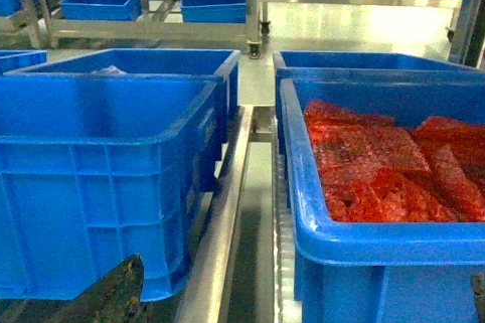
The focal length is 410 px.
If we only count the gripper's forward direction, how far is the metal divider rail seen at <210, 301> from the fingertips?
18.3 centimeters.

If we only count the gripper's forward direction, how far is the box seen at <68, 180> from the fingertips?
20.6 centimeters.

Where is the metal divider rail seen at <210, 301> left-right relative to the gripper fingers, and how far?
Left: 6.3 centimeters.

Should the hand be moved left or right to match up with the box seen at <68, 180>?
Left.

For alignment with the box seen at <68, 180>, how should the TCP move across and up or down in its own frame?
Left: 17.4 centimeters, then down: 9.6 centimeters.

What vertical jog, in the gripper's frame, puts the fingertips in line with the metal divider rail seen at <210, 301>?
Down: 20.8 centimeters.

